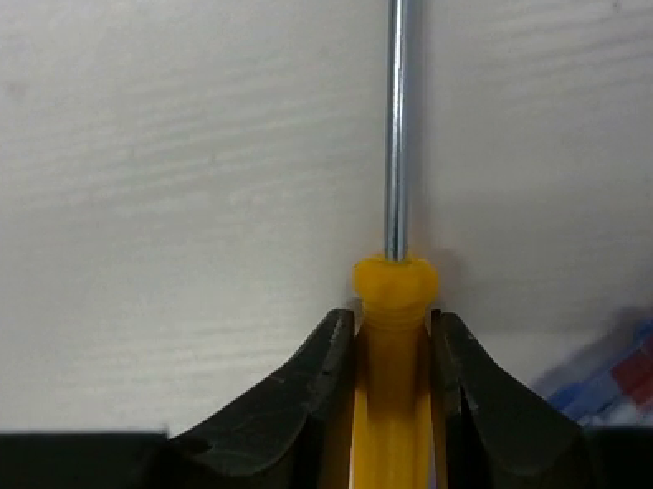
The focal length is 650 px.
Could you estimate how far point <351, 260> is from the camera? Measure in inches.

Its depth is about 5.8 inches.

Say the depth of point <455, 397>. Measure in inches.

3.6 inches from the camera.

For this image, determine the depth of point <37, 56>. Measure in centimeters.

14.2 centimeters from the camera.

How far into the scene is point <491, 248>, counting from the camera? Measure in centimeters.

Its depth is about 14.3 centimeters.

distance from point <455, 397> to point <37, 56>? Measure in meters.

0.112 meters

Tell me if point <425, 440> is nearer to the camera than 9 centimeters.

no

